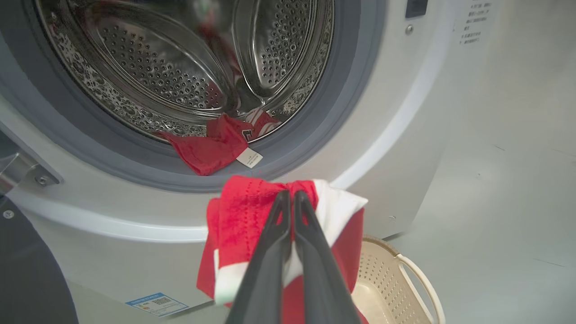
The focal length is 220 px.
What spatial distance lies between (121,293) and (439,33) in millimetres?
533

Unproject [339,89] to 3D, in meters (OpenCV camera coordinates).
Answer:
(0.055, -0.076, 0.230)

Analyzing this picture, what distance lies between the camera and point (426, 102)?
0.816ft

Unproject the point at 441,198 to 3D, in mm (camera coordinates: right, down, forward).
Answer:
(393, 95, 554)

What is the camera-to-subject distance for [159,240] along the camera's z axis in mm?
272

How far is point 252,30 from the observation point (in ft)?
1.457

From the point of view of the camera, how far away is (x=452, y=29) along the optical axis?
19.8 centimetres

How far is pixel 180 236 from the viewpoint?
285 millimetres

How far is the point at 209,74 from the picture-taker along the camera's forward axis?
1.531ft

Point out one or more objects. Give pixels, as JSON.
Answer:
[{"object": "metal hinge", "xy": [20, 168]}, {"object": "washing machine door", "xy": [27, 270]}, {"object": "steel drum", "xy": [149, 76]}]

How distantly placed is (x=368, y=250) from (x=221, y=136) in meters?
0.305

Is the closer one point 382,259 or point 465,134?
point 382,259

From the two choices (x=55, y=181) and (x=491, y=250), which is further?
(x=491, y=250)

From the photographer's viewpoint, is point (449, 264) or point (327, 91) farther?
point (449, 264)

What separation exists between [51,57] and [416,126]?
38.8 cm

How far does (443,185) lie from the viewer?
584 mm

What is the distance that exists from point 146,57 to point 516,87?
131.6cm

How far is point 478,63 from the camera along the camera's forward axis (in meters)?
0.233
